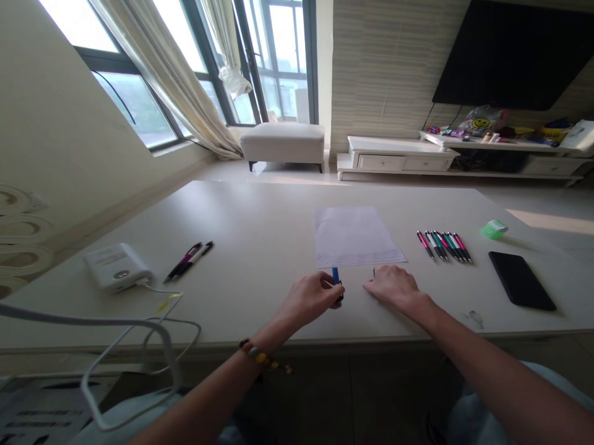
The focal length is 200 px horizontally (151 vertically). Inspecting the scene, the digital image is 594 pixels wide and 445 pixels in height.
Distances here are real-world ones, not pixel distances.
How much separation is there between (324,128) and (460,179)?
1.58 meters

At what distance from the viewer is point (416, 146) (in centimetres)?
163.3

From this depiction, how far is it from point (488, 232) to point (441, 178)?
5.199ft

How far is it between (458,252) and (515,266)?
0.13m

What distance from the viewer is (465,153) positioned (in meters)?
1.51

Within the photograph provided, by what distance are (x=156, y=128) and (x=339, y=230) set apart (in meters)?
1.89

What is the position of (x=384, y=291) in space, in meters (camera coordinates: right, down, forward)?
(0.143, 0.150, 0.298)

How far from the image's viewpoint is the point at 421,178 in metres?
1.69

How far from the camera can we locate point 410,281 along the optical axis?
0.30 meters

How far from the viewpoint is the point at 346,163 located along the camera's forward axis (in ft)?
5.94

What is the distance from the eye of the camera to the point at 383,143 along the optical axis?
169.6cm

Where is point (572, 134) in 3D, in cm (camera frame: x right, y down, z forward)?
(238.6, -103.6, 113.8)

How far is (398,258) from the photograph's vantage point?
42.9cm

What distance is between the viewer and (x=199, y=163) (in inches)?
82.15

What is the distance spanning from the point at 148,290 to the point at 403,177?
198.9cm

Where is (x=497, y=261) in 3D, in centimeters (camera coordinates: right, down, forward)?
(48.1, 12.9, 37.1)

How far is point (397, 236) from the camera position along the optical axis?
0.50 metres
